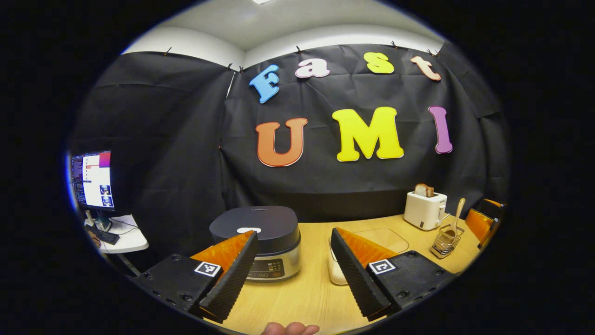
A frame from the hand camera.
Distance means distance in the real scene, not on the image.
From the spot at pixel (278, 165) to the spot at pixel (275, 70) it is 80.8 centimeters.
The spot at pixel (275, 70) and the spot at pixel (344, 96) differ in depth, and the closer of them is the spot at pixel (344, 96).
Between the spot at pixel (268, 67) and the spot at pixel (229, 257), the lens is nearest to the spot at pixel (229, 257).
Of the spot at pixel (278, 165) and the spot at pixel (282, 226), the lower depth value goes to the spot at pixel (282, 226).
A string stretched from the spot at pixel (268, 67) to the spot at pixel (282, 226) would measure 120.0 centimeters.
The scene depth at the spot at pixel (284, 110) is 82.4 centimeters.
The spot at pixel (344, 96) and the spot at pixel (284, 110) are 36.5 centimeters apart.
